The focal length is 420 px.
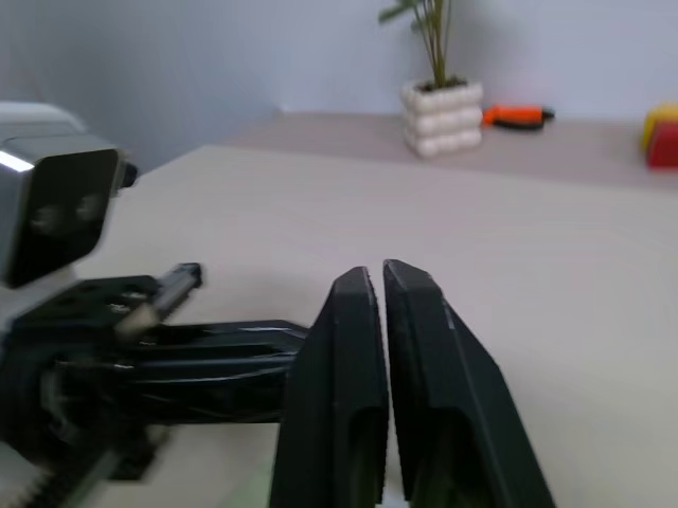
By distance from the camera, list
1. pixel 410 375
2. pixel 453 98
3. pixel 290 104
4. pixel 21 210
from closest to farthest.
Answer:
pixel 410 375 < pixel 21 210 < pixel 453 98 < pixel 290 104

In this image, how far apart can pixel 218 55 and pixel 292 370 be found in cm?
89.0

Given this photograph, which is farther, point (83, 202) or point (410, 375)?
point (83, 202)

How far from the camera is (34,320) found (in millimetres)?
110

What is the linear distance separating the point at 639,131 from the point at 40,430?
60.1 centimetres

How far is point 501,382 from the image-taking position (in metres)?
0.063

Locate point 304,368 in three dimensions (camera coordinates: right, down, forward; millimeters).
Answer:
(-5, 18, 67)

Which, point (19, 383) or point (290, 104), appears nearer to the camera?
point (19, 383)

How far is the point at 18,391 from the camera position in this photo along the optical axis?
0.343ft

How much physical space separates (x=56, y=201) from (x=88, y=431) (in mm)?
63

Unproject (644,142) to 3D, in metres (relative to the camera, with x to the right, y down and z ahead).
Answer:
(0.327, -0.118, 0.434)

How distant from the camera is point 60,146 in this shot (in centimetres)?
11.3

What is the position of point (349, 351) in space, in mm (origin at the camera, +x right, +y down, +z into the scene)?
(2, 15, 64)

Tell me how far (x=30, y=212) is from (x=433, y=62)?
49.7cm

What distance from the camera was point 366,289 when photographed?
0.080m

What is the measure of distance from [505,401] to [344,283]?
3.7cm

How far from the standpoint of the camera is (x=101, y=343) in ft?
0.353

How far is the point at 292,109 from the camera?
80.1 cm

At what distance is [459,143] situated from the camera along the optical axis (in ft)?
1.703

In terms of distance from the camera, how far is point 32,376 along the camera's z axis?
0.105 m

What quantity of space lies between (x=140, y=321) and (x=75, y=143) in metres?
0.055

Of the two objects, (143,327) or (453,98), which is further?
(453,98)

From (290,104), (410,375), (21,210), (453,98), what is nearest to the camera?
(410,375)
